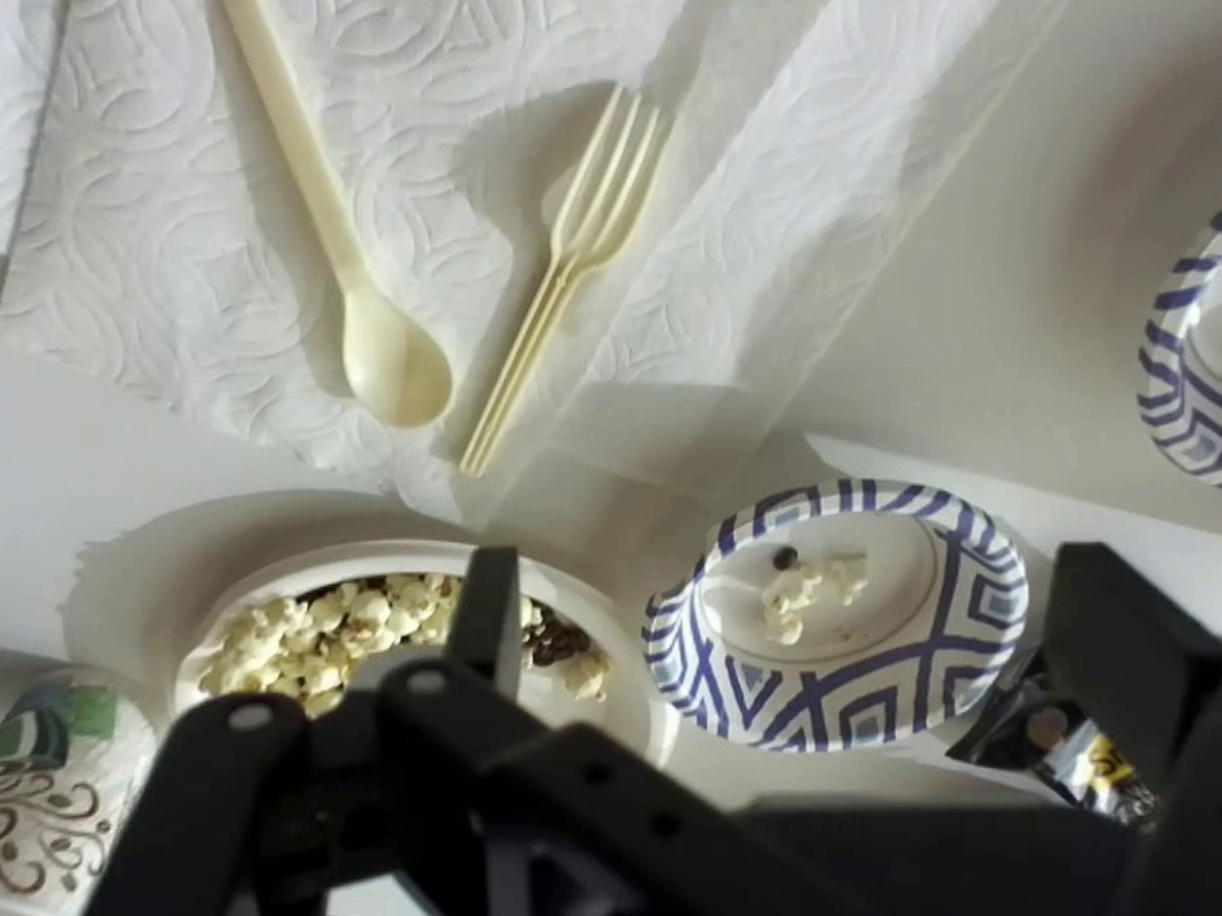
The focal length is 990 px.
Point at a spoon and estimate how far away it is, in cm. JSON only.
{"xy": [337, 233], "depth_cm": 30.0}
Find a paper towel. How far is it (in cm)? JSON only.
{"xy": [154, 226], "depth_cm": 30.6}
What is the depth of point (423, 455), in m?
0.367
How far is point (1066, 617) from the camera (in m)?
0.156
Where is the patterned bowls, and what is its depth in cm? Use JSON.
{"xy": [866, 699], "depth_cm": 42.9}
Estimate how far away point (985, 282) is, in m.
0.334
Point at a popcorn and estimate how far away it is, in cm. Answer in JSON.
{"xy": [368, 621], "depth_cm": 39.8}
